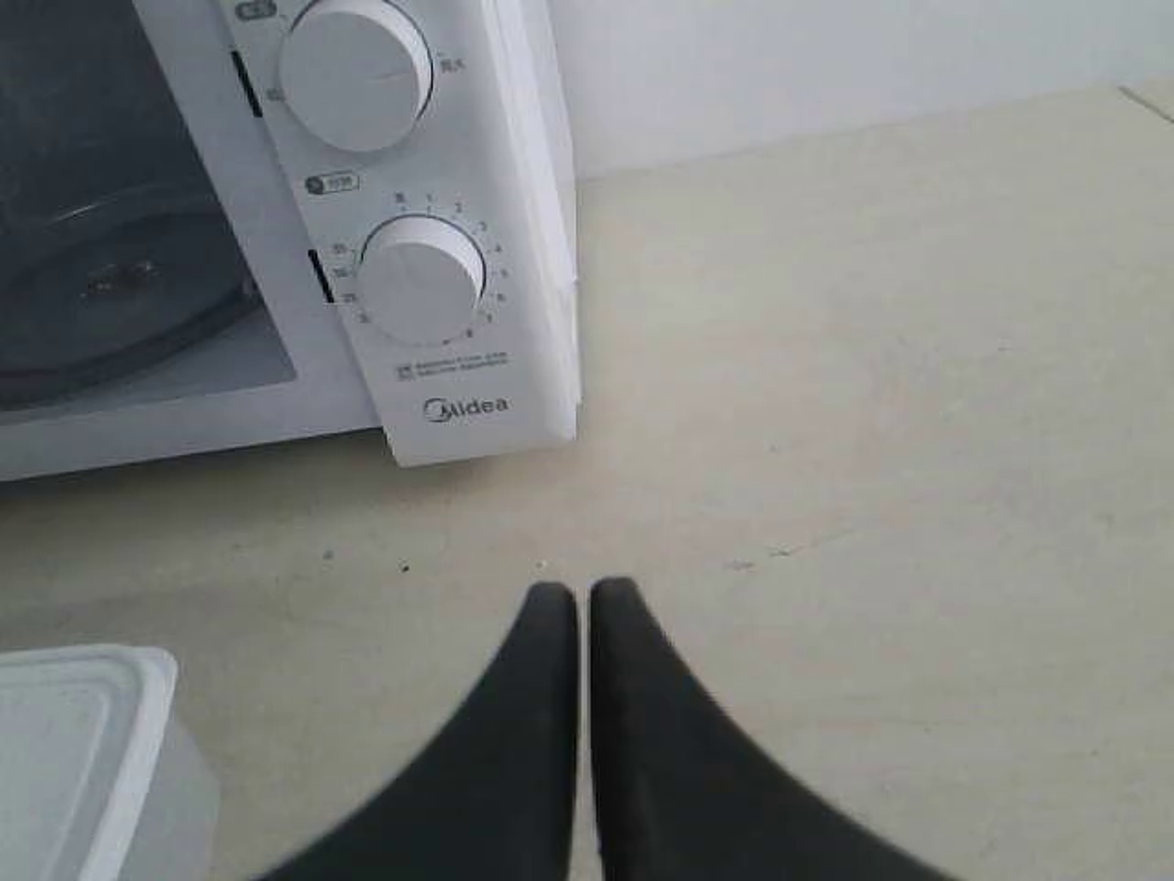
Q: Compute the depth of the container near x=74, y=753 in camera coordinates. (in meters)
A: Around 0.234 meters
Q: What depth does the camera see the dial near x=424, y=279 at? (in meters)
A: Around 0.323 meters
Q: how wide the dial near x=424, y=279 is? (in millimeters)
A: Around 43 millimeters
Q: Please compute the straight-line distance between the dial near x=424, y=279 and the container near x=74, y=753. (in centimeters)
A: Around 17.7 centimeters
